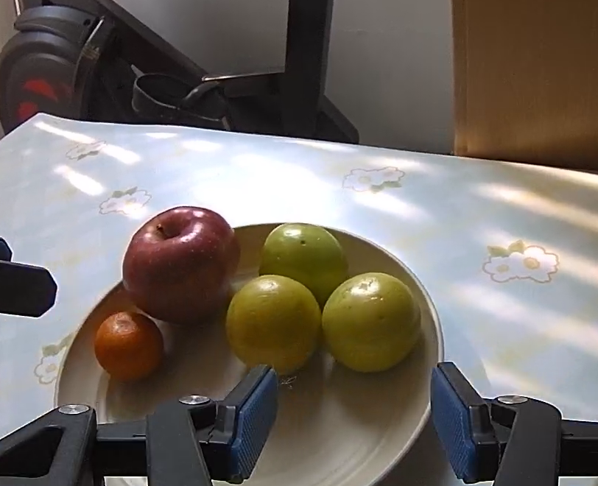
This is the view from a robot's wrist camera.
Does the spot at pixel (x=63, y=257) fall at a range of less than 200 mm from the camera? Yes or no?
No
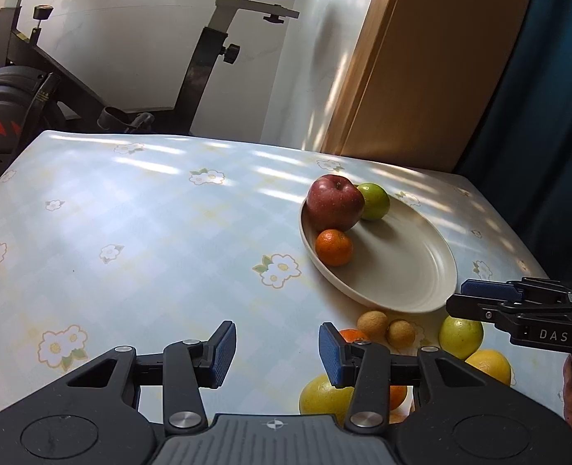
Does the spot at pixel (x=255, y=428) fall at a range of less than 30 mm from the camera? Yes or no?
No
